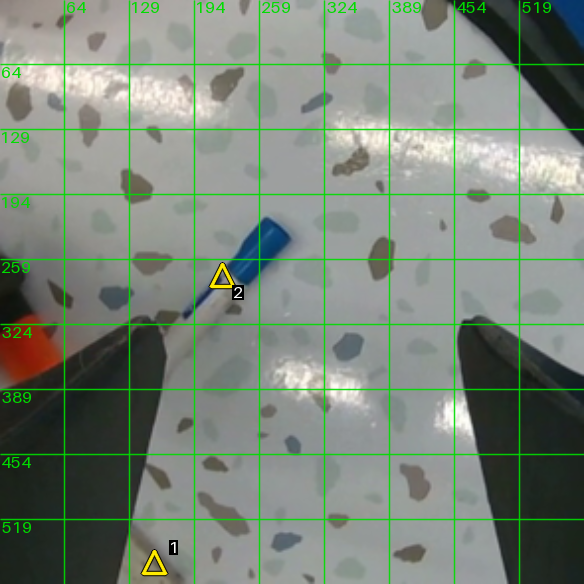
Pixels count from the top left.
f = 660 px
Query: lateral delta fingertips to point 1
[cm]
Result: 8.0cm to the left
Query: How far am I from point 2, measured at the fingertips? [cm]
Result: about 16.6cm
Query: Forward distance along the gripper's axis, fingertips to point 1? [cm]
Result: about 0.6cm
